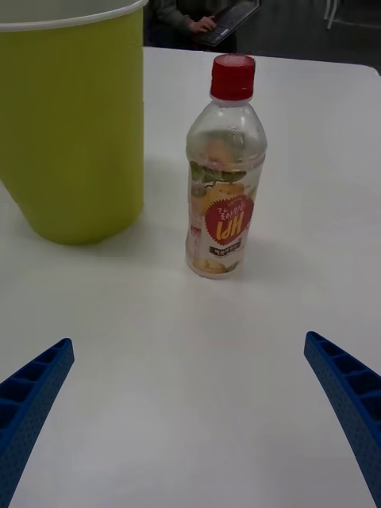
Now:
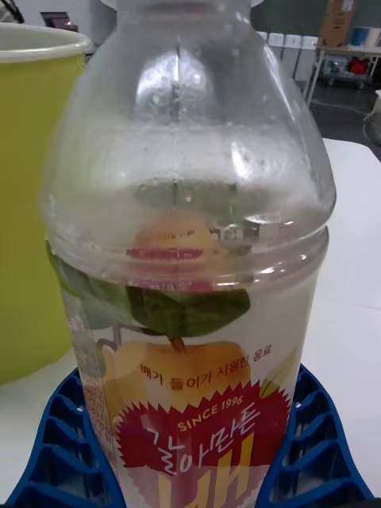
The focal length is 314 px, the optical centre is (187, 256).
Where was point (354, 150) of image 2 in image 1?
[360, 71]
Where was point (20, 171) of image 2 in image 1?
[115, 84]
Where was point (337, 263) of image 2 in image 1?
[328, 166]
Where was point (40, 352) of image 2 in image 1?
[114, 220]
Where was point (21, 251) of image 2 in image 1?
[111, 140]
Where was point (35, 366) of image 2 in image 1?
[111, 231]
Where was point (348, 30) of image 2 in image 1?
out of view
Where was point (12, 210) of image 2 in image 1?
[109, 110]
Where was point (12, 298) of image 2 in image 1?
[103, 173]
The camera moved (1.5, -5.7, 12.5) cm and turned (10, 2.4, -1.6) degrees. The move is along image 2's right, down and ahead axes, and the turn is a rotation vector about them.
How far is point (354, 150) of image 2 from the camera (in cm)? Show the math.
In image 1: (360, 71)
Lens distortion: too large to triangulate
Depth ≈ 73.2 cm
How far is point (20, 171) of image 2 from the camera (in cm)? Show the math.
In image 1: (115, 84)
Lens distortion: small
Without the rotation = (115, 84) rotated by (-10, -2.4, 1.6) degrees = (111, 146)
Shift in x = 111 − 20 = 91 px
Pixels from centre = 111 − 187 = -76 px
Depth = (focal length × move right − pixels from centre × move ahead) ÷ shift = (314 × 1.5 − (-76) × 12.5) ÷ 91 = (471 − (-950)) ÷ 91 = 1421 ÷ 91 = 15.6 cm
